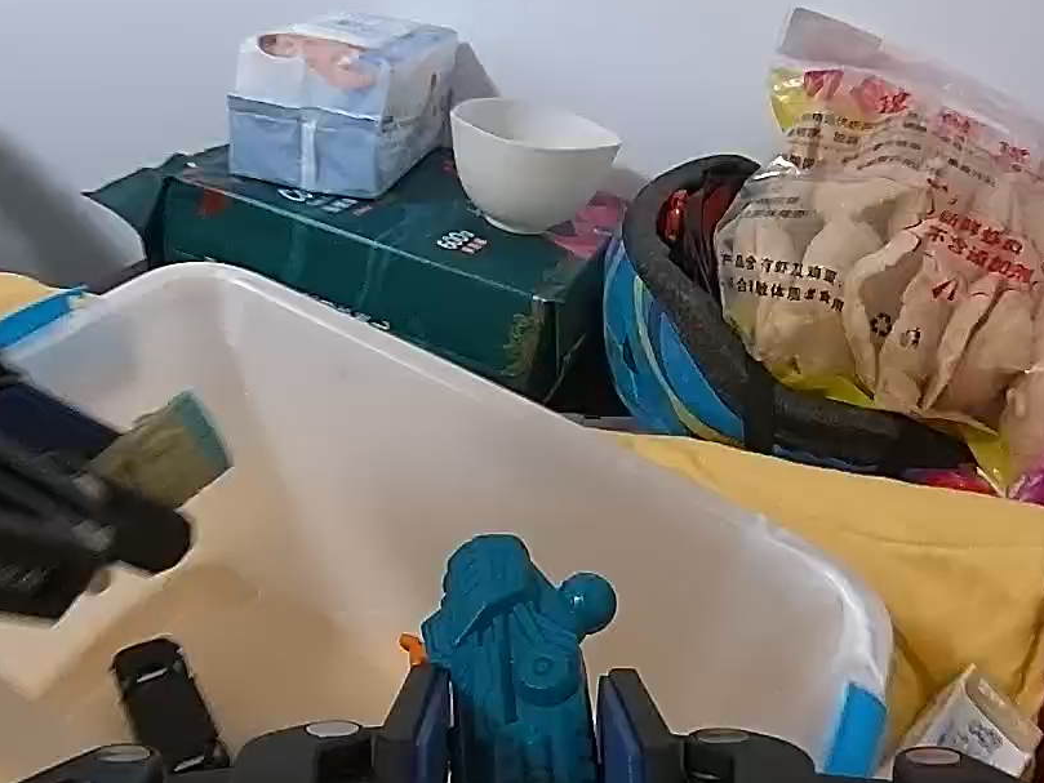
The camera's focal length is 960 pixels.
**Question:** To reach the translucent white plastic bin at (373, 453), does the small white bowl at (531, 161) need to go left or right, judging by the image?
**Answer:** Left

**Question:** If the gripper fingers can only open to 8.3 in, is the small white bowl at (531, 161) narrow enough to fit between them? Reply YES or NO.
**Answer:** YES

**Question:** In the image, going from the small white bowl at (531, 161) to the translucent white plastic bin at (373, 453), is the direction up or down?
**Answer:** Down

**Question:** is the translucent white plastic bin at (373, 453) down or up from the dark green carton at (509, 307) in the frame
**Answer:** Down

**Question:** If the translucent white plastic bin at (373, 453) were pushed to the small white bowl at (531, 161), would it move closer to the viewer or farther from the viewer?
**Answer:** Farther

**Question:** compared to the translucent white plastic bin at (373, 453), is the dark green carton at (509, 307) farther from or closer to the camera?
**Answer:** Farther

